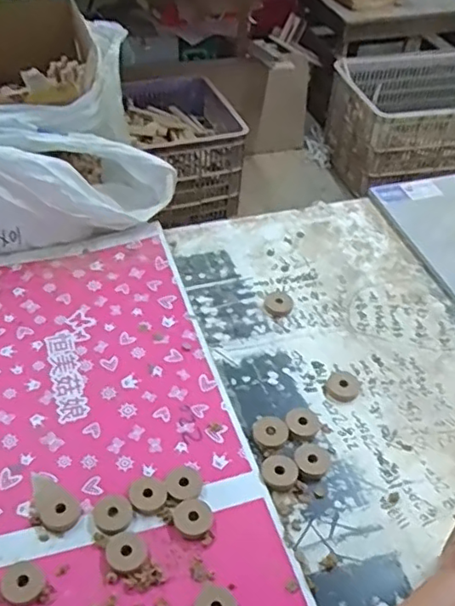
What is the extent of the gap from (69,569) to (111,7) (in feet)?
6.395

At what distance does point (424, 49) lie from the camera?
7.056 ft

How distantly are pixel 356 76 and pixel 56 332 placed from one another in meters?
1.728

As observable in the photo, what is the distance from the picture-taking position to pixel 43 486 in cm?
54.1

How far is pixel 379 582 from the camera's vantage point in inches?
19.83

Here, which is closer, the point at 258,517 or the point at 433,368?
the point at 258,517

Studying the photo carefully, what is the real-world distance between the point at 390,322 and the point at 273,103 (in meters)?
1.458

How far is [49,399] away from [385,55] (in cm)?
196.5

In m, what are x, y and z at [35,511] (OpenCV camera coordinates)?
(-0.174, 0.189, 0.520)

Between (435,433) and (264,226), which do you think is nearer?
(435,433)

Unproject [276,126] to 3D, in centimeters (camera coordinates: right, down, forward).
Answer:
(16.5, -59.5, 209.7)

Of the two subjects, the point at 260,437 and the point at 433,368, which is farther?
the point at 433,368

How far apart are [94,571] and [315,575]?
18.9 centimetres

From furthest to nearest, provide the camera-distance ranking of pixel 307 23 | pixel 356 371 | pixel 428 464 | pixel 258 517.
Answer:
pixel 307 23, pixel 356 371, pixel 428 464, pixel 258 517

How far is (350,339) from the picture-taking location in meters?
0.707

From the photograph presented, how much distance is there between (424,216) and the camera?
2.827 feet

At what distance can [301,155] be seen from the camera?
2172mm

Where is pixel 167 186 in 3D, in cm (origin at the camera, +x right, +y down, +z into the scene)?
(-8.0, -15.3, 80.8)

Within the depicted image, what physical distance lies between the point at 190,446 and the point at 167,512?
0.075m

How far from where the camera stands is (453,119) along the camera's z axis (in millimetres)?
1858

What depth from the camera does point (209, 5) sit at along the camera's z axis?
1.987 meters

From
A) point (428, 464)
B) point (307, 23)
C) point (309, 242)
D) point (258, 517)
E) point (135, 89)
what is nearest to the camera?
point (258, 517)

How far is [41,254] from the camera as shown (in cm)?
77.3
